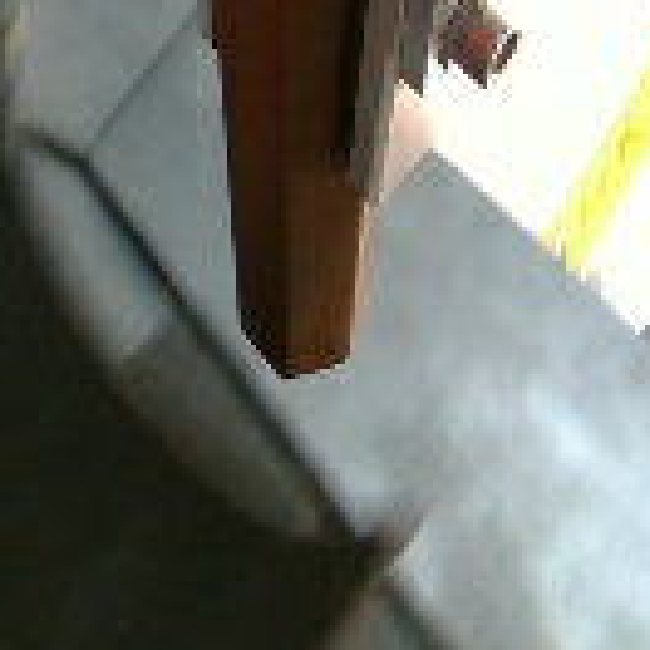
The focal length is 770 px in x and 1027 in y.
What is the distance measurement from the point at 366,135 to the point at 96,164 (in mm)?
367

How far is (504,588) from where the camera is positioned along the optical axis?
0.337m

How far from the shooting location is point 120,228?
0.437 m

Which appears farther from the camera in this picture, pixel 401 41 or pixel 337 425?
pixel 337 425

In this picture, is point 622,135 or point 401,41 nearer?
point 401,41

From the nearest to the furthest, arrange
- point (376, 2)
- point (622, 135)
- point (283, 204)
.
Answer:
point (376, 2) < point (283, 204) < point (622, 135)

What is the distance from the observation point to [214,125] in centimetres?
48.7

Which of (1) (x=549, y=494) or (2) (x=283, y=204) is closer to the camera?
(2) (x=283, y=204)

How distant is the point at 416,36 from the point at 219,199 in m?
0.351

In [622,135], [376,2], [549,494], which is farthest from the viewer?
[622,135]

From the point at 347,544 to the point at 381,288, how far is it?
32.4 cm

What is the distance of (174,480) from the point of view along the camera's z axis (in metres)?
0.117

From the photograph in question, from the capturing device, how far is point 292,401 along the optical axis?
14.79 inches

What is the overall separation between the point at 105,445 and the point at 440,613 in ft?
0.760

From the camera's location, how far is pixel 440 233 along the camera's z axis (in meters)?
0.456

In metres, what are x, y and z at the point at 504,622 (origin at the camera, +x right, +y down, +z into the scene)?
(0.072, 0.090, 0.329)

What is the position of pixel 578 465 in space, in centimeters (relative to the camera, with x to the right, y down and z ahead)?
(11.8, 4.9, 37.8)

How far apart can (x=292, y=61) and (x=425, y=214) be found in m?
0.352

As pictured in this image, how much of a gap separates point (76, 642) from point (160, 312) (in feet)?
0.895

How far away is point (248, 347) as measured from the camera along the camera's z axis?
0.390 m

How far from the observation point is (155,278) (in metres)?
0.420

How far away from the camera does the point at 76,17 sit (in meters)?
0.450

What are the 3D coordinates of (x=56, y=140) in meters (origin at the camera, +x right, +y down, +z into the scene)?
(-0.158, -0.081, 0.437)
